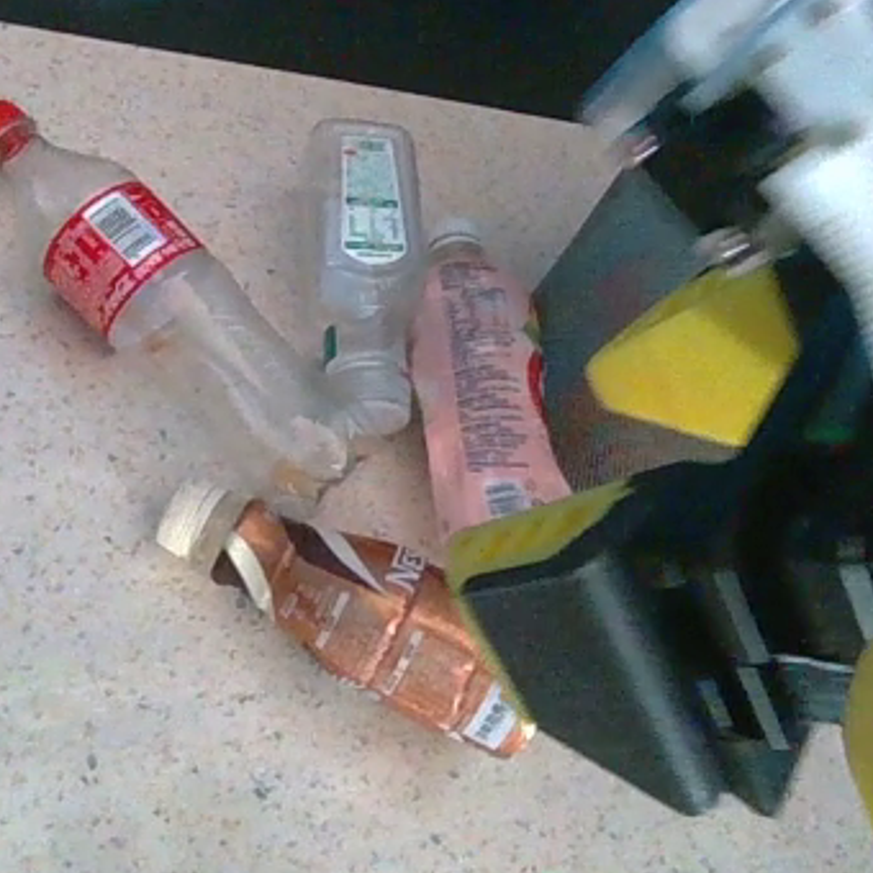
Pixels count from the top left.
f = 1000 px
<question>Suppose the robot spins its wrist half a turn around the camera's viewing axis. Would the white cap near (x=196, y=522) then appear left or right of the pale pink bottle near (x=486, y=394)?</question>
<answer>right</answer>
<question>Which side of the pale pink bottle near (x=486, y=394) is its far side from the gripper, left or right, as the camera sees it?</question>
<answer>right</answer>
